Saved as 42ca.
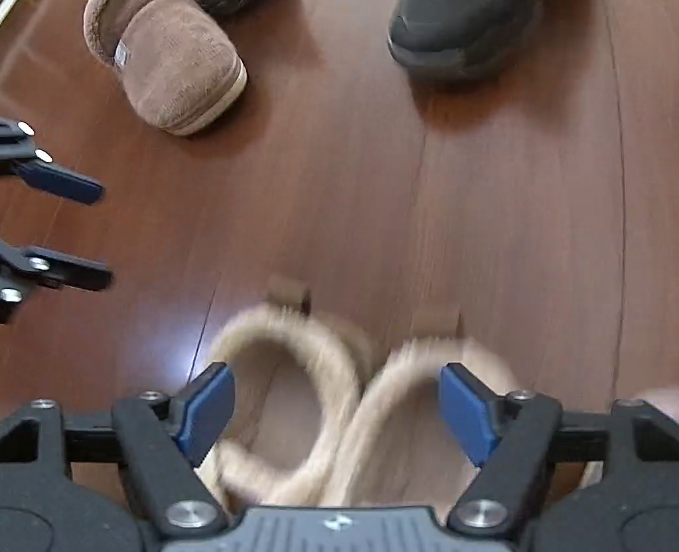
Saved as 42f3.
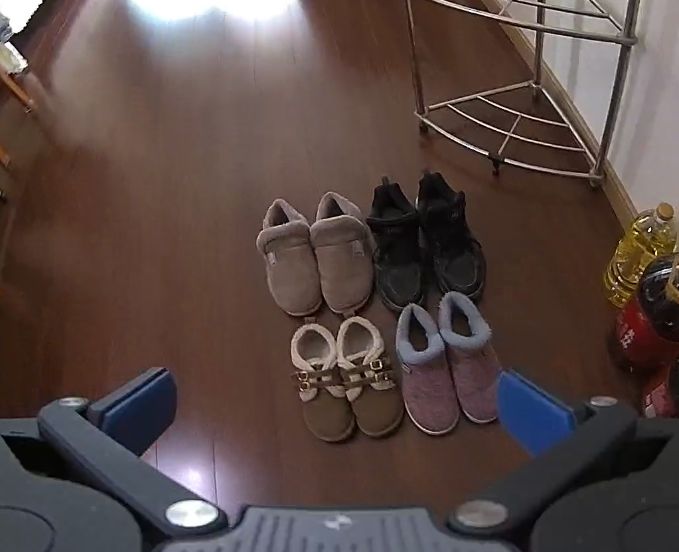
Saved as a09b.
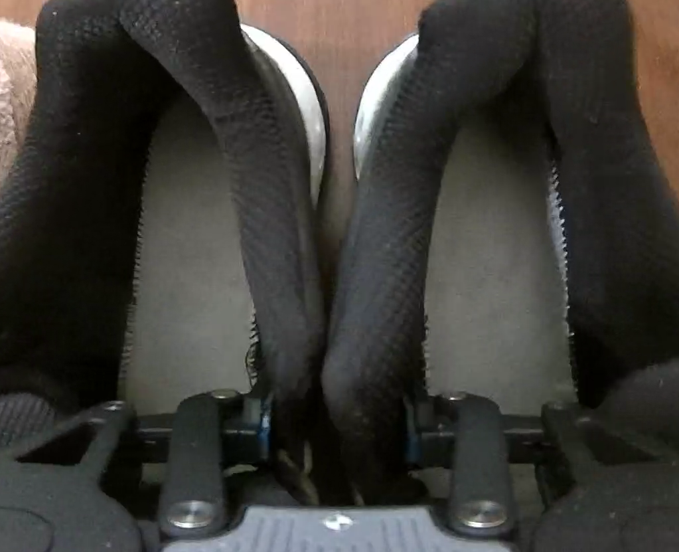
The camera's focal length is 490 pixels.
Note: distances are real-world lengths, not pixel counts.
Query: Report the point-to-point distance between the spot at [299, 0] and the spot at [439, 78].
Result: 322 mm
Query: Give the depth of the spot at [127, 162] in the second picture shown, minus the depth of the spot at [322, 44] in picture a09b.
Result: 1107 mm
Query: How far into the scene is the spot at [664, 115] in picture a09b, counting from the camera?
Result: 277 mm
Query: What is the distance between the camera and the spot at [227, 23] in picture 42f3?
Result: 1772 mm
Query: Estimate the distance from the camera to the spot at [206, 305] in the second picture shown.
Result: 1123 mm
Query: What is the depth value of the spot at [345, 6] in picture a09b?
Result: 353 mm
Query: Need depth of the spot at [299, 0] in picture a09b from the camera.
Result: 361 mm
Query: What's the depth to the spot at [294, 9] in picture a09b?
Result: 359 mm
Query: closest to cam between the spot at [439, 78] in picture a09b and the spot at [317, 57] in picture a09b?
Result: the spot at [439, 78] in picture a09b
